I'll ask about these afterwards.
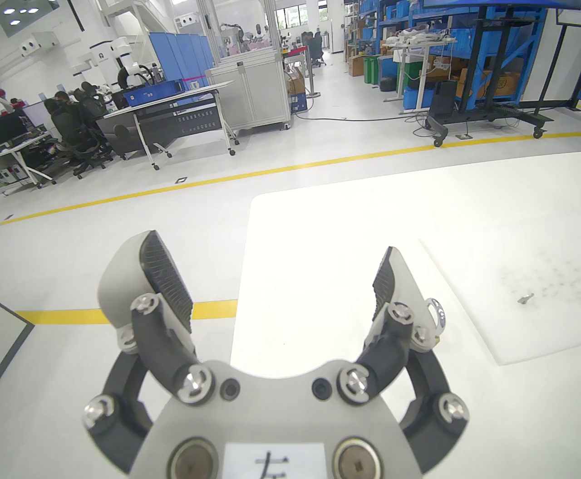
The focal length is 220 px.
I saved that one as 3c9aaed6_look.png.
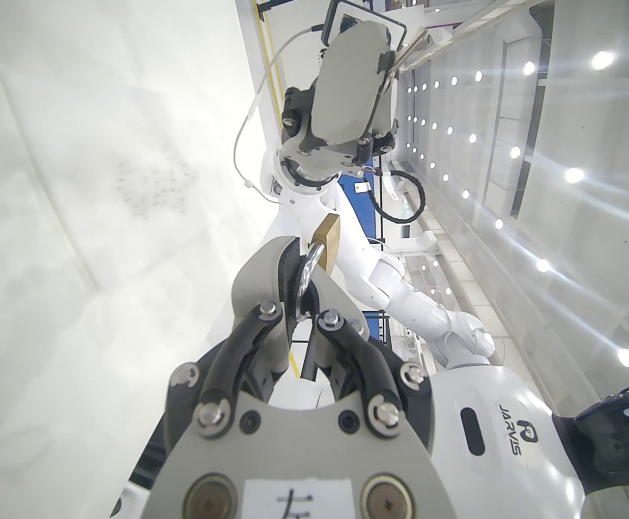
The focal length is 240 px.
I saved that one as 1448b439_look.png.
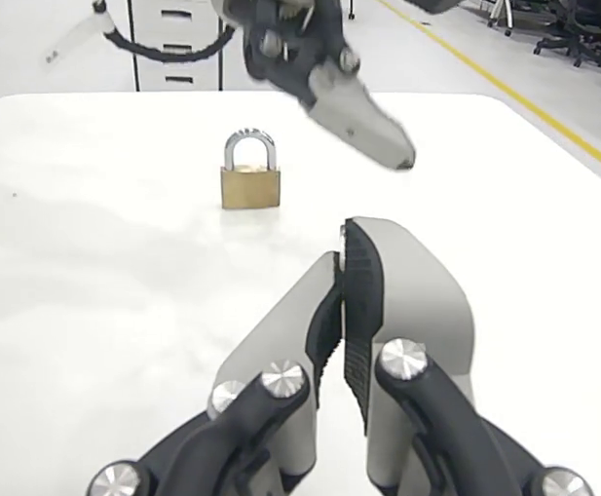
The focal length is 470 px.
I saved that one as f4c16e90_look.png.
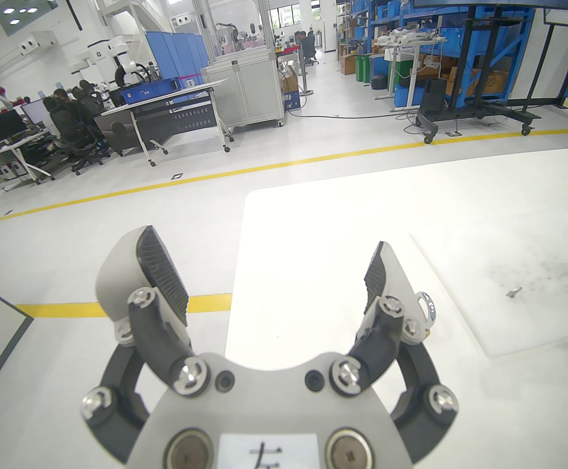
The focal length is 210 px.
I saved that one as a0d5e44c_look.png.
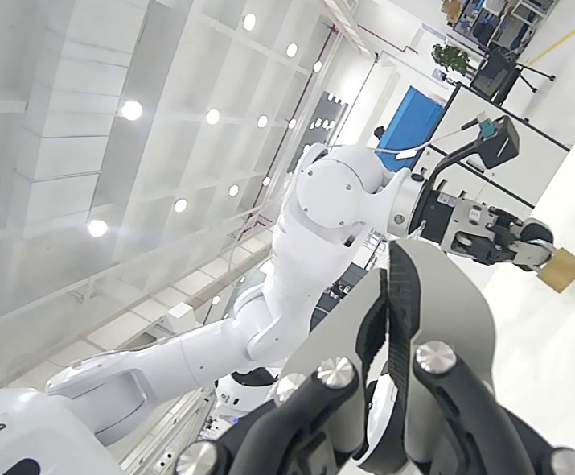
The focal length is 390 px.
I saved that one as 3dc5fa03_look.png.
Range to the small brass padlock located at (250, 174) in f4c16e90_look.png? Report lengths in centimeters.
35 centimetres
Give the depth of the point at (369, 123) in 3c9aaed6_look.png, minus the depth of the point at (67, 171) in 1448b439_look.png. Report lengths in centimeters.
237 centimetres
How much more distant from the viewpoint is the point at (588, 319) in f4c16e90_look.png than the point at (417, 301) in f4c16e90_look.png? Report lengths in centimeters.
19 centimetres
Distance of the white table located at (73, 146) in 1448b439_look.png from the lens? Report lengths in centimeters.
20 centimetres
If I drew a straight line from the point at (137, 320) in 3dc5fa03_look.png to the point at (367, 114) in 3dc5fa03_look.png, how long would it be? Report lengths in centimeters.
511 centimetres
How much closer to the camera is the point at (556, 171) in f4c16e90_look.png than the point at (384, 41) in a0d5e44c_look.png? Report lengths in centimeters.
216 centimetres
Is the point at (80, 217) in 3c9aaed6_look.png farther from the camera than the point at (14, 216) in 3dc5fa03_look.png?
no
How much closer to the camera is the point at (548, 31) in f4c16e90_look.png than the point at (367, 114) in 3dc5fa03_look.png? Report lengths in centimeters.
244 centimetres
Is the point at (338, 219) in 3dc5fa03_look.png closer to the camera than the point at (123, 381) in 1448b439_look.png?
no
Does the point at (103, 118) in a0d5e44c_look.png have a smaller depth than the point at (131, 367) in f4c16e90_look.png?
no
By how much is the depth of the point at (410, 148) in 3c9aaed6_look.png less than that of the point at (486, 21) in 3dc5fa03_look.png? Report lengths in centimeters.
290 centimetres
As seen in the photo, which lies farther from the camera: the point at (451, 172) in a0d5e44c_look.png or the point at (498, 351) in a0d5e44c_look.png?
the point at (451, 172) in a0d5e44c_look.png
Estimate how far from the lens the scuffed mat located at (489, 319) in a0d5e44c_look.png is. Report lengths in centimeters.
24 centimetres
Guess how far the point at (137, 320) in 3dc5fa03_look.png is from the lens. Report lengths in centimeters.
651 centimetres
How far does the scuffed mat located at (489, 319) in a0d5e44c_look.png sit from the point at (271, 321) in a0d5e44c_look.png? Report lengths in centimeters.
27 centimetres
